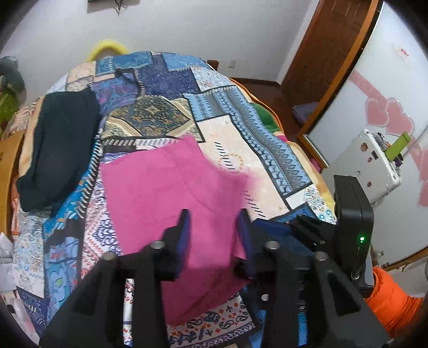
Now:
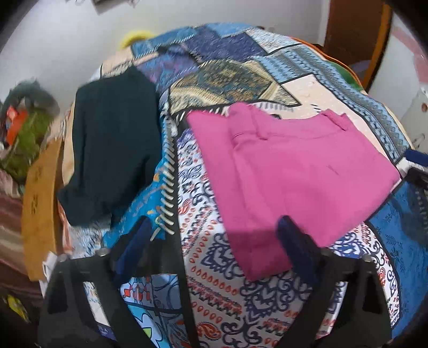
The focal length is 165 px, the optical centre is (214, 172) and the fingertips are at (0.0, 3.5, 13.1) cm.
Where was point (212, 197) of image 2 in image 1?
[106, 199]
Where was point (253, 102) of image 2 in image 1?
[160, 137]
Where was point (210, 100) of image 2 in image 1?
[129, 132]
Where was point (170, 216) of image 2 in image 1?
[83, 208]
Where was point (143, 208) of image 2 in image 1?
[69, 200]
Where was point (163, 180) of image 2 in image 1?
[85, 185]
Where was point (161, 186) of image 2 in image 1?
[83, 189]
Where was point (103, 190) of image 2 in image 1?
[48, 187]
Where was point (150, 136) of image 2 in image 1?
[84, 152]
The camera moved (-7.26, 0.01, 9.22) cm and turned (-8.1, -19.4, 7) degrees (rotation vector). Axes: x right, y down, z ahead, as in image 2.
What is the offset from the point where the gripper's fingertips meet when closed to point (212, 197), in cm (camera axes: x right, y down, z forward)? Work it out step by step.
In image 1: (106, 199)
Lens distortion: too large to triangulate
Depth ≈ 14.2 cm
Right of the camera = (x - centre x) · depth / focal length = (212 - 214) · 14.2 / 165 = -0.2 cm
Down from the camera = (y - centre y) · depth / focal length = (197 - 172) · 14.2 / 165 = 2.2 cm
From the fingertips = (right, down, depth) - fingertips = (-0.2, 2.2, 14.2) - (0.0, 3.5, 13.1) = (-0.2, -1.3, 1.1) cm
Between the fingers? maybe
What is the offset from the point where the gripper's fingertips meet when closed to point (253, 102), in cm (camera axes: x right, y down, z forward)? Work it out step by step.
In image 1: (160, 137)
Lens distortion: too large to triangulate
Depth ≈ 23.7 cm
Right of the camera ≈ 6.2 cm
Down from the camera ≈ -11.0 cm
From the fingertips = (right, down, depth) - fingertips = (6.2, -11.0, 23.7) - (0.0, 3.5, 13.1) = (6.2, -14.5, 10.6) cm
Between the fingers? no
